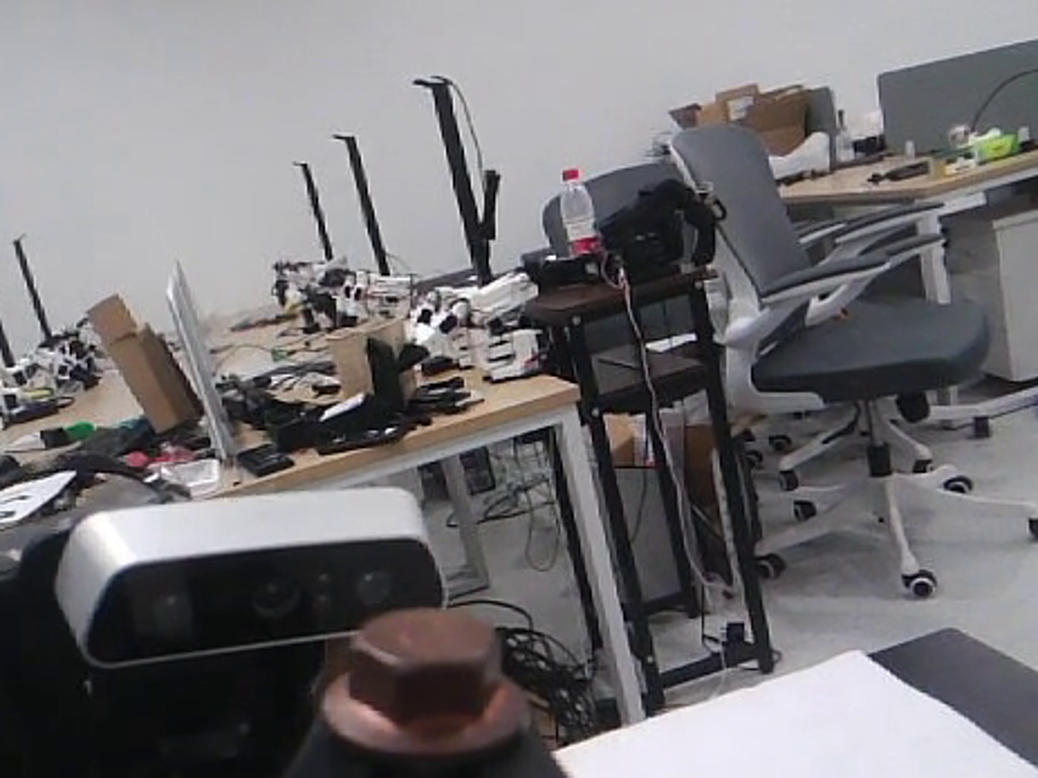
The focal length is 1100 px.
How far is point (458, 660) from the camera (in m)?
0.097
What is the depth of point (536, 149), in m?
4.195
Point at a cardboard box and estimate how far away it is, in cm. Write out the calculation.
Position in the image: (140, 353)
Endpoints: (130, 335), (181, 423)
Size in the image = sqrt((181 - 130)^2 + (423 - 335)^2) = 102 px
True size: about 19.2 cm
Distance from the camera = focal length * true size / size in the image = 1100 * 19.2 / 102 = 207.1 cm
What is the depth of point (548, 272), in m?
2.186
